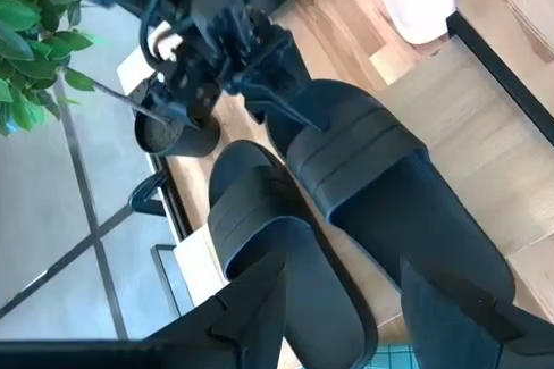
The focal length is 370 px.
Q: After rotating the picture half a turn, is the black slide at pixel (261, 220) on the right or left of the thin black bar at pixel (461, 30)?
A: Right.
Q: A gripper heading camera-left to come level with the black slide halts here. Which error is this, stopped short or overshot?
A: Stopped short.
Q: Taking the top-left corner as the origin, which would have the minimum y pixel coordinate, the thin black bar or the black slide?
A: The thin black bar.
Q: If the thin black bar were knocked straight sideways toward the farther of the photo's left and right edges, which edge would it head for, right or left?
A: Left.
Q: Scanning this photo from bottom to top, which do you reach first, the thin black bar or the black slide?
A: The black slide.
